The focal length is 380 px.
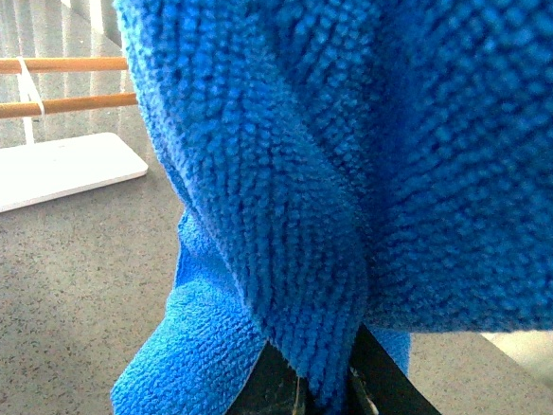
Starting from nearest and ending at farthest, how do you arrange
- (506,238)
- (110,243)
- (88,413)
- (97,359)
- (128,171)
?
(506,238) < (88,413) < (97,359) < (110,243) < (128,171)

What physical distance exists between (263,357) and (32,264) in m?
0.38

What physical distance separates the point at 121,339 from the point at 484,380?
1.253ft

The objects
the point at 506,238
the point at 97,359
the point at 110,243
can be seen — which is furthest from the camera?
the point at 110,243

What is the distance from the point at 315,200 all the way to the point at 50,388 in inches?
12.37

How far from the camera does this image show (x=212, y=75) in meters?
0.06

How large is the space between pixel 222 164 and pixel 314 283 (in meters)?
0.03

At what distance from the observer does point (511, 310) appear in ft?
0.20

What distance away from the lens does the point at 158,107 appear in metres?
0.07

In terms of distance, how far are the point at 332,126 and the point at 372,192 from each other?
1.4 centimetres

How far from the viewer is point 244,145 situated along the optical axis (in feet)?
0.20

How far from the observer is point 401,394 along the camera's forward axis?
0.06 m

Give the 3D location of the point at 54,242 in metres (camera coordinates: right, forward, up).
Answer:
(-0.236, 0.395, -0.037)

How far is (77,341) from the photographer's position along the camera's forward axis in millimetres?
316

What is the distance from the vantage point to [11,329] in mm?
310

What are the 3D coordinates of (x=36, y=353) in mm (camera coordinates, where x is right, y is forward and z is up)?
(-196, 299, -119)

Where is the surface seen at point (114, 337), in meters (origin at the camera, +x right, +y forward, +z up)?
(-0.144, 0.329, -0.116)

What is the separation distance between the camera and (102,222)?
440 mm

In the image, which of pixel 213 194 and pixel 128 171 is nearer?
pixel 213 194

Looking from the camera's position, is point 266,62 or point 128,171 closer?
point 266,62

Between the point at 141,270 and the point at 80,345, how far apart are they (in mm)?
100

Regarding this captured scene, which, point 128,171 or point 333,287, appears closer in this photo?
point 333,287

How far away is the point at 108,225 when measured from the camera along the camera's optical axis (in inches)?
17.26
